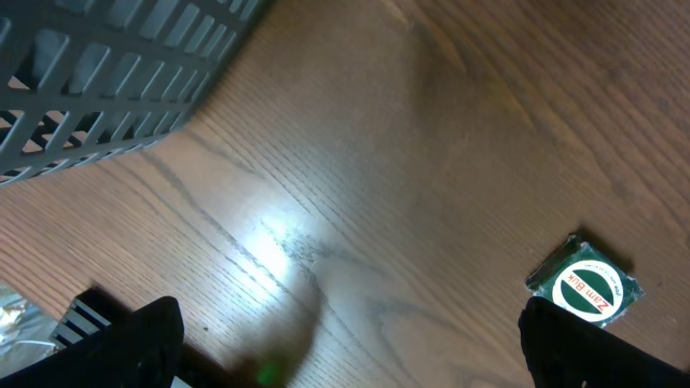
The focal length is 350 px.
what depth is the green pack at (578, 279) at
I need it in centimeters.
about 29.0 centimeters
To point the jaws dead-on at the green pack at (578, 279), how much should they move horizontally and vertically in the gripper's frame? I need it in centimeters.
right 19.4 centimeters; down 11.9 centimeters
